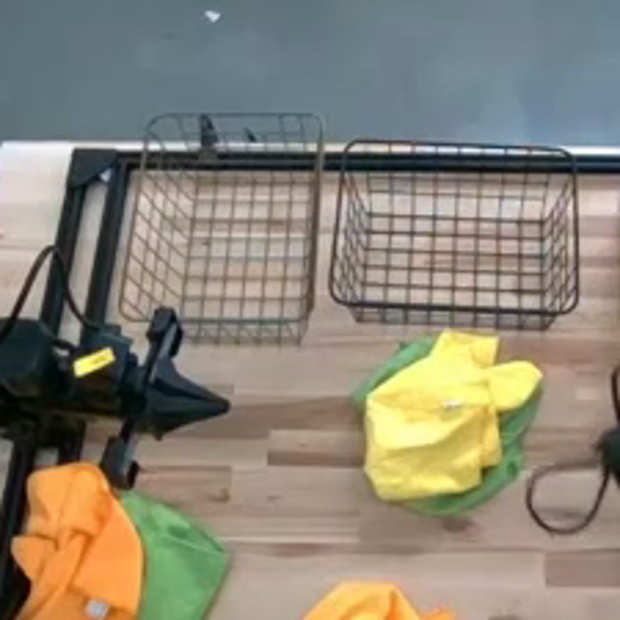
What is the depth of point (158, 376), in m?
0.852
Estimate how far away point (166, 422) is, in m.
0.872
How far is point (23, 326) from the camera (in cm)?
79.2
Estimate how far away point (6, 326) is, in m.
0.792
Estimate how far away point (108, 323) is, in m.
0.830
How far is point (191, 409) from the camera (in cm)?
85.4
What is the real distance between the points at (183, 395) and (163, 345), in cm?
6.3
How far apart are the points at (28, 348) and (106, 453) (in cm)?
11.7
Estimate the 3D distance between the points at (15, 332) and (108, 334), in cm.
8.0
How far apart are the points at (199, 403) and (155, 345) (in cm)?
7.9
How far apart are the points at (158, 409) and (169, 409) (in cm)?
1.1
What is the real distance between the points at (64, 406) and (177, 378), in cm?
11.0
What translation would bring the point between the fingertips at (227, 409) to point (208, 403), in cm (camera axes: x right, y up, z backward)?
-1.7, 0.6, 0.7
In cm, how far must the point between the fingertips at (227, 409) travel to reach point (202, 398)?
2.6
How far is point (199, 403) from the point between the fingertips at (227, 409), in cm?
2.7
